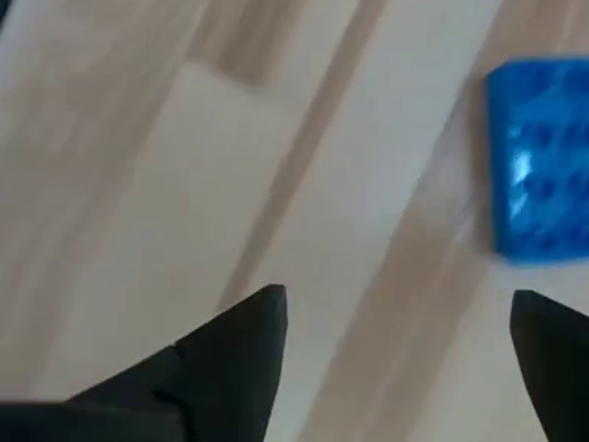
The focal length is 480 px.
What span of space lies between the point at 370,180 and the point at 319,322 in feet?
0.169

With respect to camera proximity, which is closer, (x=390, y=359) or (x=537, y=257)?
(x=537, y=257)

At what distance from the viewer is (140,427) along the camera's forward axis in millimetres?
51

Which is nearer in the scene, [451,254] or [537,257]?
[537,257]

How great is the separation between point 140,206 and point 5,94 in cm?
5.4

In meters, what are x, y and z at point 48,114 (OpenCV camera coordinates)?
(-0.077, -0.034, 0.163)

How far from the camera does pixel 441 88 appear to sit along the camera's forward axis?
15.8 centimetres

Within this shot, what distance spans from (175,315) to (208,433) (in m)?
0.103

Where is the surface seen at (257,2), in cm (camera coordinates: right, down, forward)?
(-1.1, -7.1, 15.8)

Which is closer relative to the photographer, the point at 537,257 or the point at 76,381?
the point at 537,257

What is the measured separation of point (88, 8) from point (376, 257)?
12.2 centimetres

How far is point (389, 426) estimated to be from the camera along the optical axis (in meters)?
0.166

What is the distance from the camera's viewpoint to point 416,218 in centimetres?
16.1

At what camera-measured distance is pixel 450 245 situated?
16.1cm

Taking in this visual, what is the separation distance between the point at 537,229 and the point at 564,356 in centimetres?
7.2

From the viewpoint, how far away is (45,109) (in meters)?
0.163

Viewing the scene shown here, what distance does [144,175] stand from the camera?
163mm

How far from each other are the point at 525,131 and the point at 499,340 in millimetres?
74

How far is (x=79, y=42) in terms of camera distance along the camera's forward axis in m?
0.161

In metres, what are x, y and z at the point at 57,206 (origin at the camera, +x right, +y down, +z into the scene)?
(-0.075, -0.004, 0.165)

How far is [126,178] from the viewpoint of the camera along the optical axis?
164 mm
